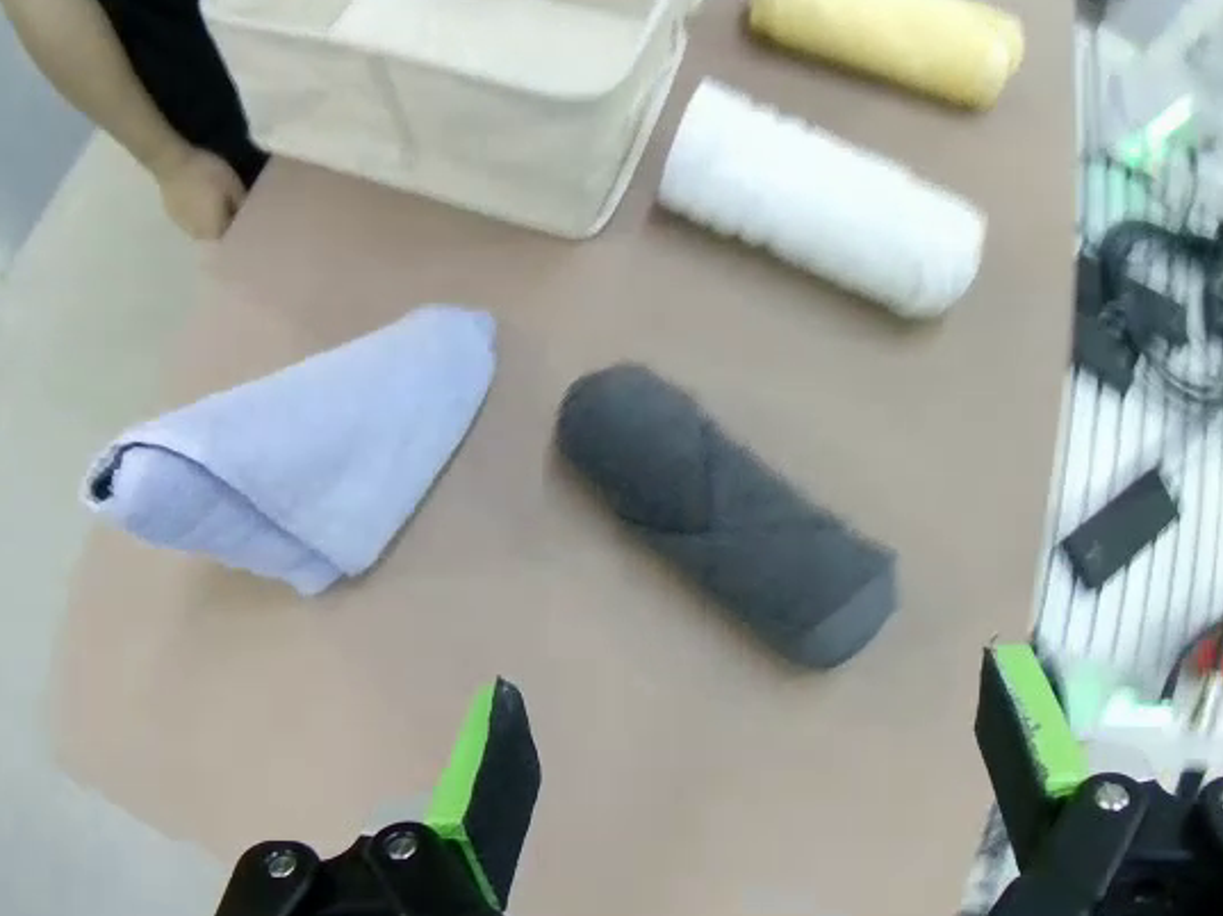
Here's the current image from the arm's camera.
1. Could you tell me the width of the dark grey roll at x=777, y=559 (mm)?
Looks like 70mm.
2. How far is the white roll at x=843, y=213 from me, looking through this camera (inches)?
19.2in.
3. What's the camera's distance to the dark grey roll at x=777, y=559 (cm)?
That's 42.0cm.
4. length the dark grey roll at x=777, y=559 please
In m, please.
0.208m, roughly.
